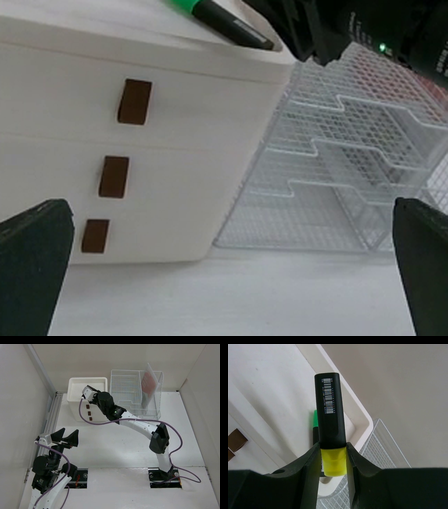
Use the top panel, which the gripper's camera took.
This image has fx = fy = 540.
(1) From the wrist camera view, is the black marker at (x=214, y=16) on the gripper's left side?
Options: No | Yes
Solution: Yes
(2) How far forward is the black marker at (x=214, y=16), measured from the fingertips along where the gripper points?
Options: 30 centimeters | 18 centimeters
Solution: 30 centimeters
